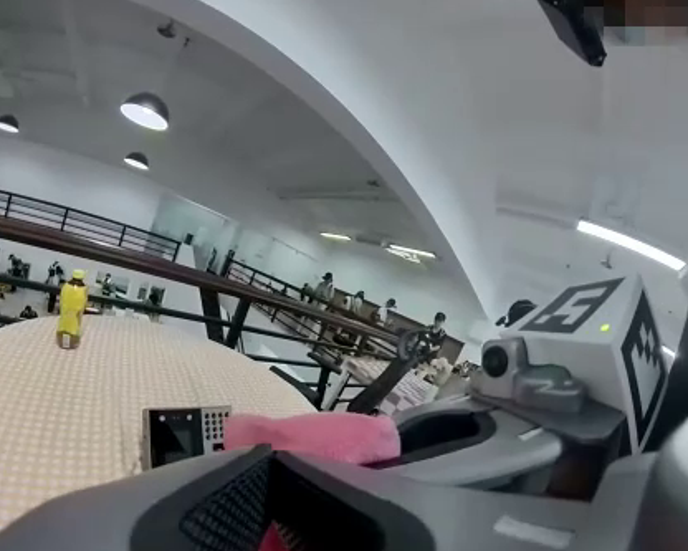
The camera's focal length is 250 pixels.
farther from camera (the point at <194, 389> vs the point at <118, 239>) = point at <118, 239>
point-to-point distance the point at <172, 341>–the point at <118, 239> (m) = 6.09
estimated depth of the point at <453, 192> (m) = 2.97
